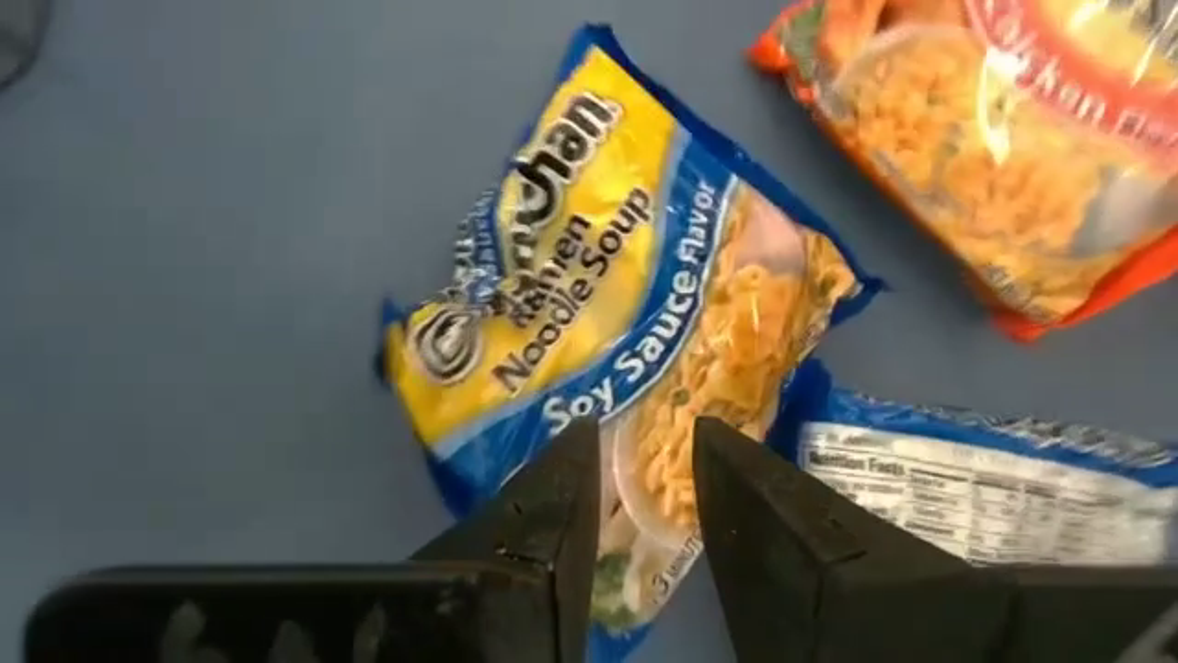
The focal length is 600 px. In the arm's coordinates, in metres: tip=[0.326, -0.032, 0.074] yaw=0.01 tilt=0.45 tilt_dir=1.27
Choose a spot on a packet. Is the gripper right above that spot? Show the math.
Packet: at (996, 102)
Spot straight below the gripper: (612, 427)
Gap right in the picture ≈ 0.108 m
Gap up in the picture ≈ 0.088 m
Picture right, in the arm's axes = (cos(yaw), sin(yaw)) = (cos(0.01), sin(0.01)) = (1.000, 0.010)
Picture up, in the arm's axes = (-sin(yaw), cos(yaw)) = (-0.010, 1.000)
Move = gap right × picture right + gap up × picture up = 0.108 × (1.000, 0.010) + 0.088 × (-0.010, 1.000) = (0.107, 0.089) m
Goal = tip + move = (0.326, -0.032) + (0.107, 0.089) = (0.433, 0.057) m
Length of the move = √(0.107² + 0.089²) = 0.139 m
Lined up (within 0.02 m)? 0.139 ≥ 0.02, so no
